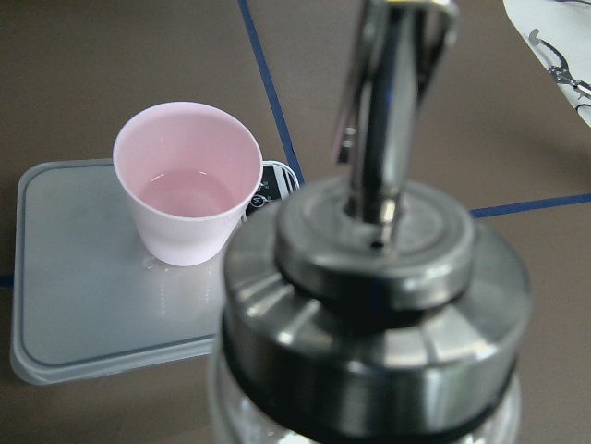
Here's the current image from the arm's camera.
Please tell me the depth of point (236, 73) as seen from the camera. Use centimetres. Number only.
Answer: 43.5
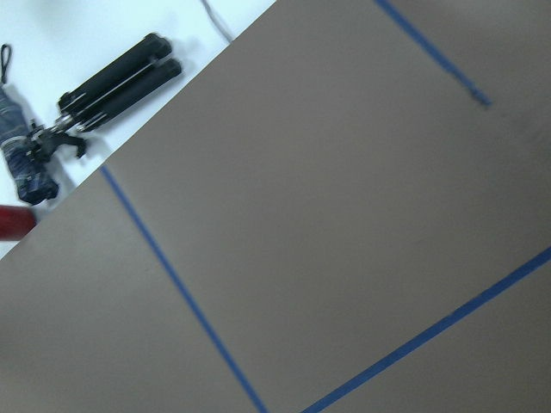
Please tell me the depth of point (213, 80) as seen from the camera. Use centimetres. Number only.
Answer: 49.7
